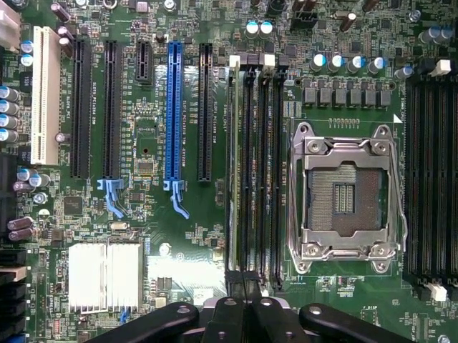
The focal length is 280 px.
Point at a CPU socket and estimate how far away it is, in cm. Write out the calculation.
Pixel: (346, 216)
Edge pixels: (347, 138), (347, 260)
Apparent span = 260 - 138 = 122 px
Real span ≈ 8.3 cm
Distance = focal length · real span / apparent span = 280 · 8.3 / 122 = 19.0 cm
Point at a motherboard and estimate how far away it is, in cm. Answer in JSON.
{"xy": [189, 141], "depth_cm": 19.0}
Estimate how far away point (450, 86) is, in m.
0.194
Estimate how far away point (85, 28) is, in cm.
18.7
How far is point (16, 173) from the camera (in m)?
0.181
